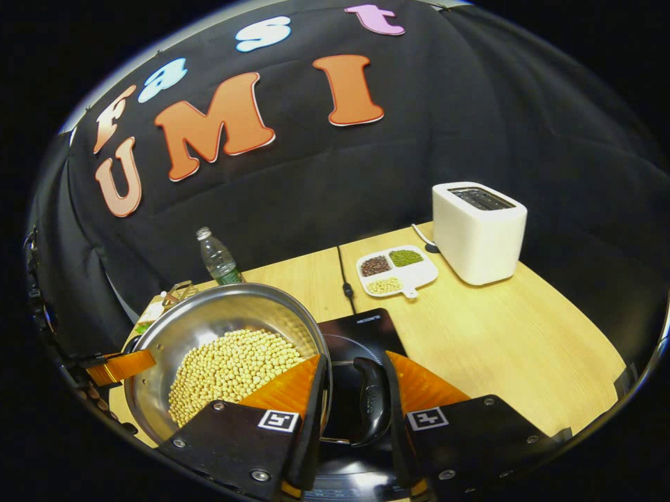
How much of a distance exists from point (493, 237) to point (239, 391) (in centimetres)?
42.5

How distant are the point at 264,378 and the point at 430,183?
75.4 centimetres

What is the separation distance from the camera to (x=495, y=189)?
0.679m

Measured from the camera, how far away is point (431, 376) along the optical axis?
0.312ft

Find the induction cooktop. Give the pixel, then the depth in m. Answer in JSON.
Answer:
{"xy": [359, 331], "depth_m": 0.299}

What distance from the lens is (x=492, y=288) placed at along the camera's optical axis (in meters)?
0.343

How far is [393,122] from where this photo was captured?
561mm

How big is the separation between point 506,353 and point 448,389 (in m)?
0.257

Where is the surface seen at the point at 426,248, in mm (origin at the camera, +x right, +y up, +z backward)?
(225, 8, -517)

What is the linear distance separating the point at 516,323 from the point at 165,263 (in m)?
1.089

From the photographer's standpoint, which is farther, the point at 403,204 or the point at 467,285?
the point at 403,204

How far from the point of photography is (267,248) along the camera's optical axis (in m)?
0.737

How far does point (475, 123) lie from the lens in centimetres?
54.9

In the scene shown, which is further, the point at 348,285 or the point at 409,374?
the point at 348,285

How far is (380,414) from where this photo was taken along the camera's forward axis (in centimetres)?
8.4

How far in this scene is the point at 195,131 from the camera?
47.8cm

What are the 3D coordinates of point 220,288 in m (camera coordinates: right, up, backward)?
(-0.141, -0.052, -0.247)

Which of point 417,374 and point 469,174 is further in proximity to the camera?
point 469,174
